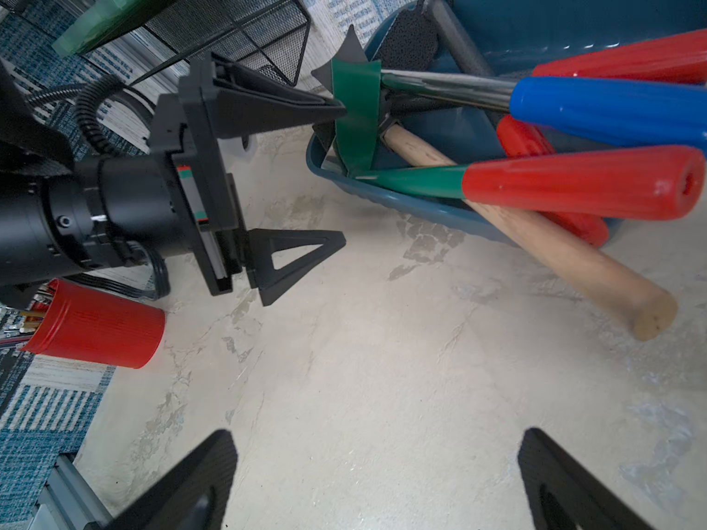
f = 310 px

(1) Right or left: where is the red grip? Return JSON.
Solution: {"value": "right"}
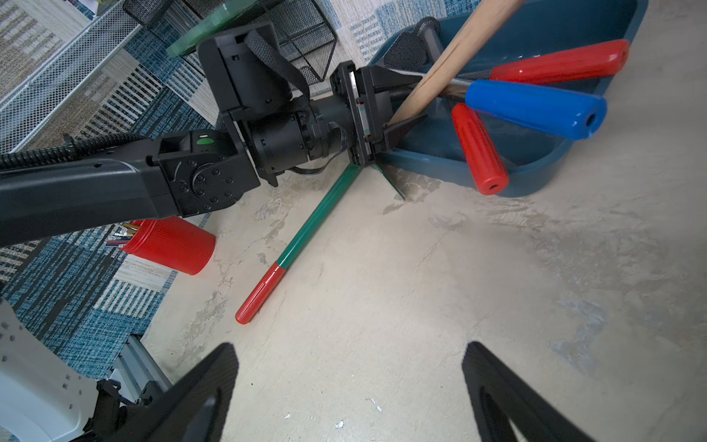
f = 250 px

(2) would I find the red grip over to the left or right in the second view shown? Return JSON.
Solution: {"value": "right"}
